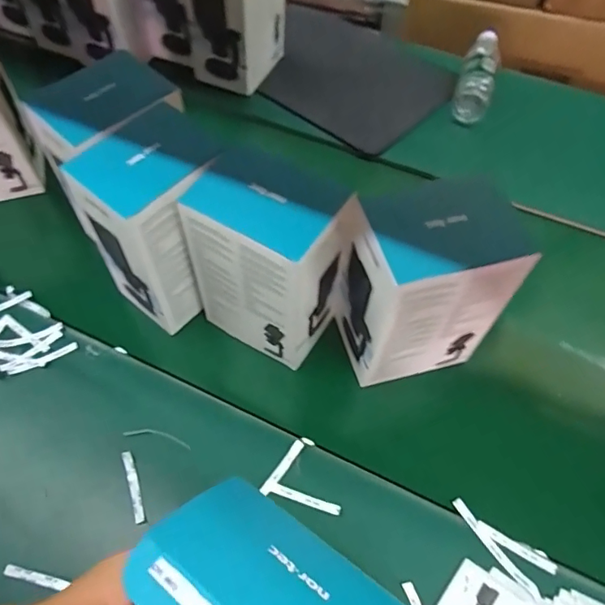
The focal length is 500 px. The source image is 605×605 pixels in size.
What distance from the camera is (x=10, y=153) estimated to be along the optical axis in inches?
29.89

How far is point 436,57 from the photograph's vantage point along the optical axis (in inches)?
40.16

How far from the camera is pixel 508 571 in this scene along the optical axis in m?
0.534

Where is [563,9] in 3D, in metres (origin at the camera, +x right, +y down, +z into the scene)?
(0.476, -0.533, 0.993)

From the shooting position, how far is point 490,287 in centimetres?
51.9

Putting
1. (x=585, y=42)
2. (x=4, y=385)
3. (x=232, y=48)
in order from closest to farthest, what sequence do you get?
(x=4, y=385)
(x=232, y=48)
(x=585, y=42)

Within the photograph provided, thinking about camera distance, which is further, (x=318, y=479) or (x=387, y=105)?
(x=387, y=105)

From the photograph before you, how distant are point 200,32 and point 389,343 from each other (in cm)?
68.5

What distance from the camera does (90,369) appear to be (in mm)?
657

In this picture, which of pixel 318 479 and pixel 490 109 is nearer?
pixel 318 479

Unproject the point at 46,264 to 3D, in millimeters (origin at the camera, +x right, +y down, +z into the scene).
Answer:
(-571, -81, 1105)

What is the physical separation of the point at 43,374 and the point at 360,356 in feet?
1.370

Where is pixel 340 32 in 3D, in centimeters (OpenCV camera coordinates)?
(7.5, -54.2, 107.2)

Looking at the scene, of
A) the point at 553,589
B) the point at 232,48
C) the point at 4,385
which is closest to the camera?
the point at 553,589

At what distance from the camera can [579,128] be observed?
1.010 meters

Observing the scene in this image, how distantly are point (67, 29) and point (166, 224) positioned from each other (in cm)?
68.9

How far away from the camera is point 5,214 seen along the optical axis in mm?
1036

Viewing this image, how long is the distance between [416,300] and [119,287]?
0.416m

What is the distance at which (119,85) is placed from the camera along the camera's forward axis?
0.627 m

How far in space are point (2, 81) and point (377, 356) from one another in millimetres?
682

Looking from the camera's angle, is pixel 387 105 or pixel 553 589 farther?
pixel 387 105

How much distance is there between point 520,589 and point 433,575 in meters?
0.088

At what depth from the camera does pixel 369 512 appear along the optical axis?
55.9 centimetres
